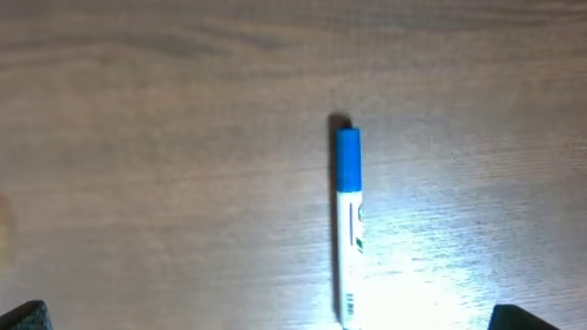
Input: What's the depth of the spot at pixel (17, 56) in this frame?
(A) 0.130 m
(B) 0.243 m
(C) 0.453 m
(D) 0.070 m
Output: B
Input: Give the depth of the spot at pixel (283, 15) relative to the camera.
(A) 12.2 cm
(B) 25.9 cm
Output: B
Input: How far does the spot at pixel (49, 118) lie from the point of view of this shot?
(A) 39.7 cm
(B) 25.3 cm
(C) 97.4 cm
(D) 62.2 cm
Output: B
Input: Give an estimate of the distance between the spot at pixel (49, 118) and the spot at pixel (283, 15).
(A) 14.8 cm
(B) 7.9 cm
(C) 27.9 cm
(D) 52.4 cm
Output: A
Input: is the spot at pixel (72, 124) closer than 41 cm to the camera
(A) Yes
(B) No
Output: A
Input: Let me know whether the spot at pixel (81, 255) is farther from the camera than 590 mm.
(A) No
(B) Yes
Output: A
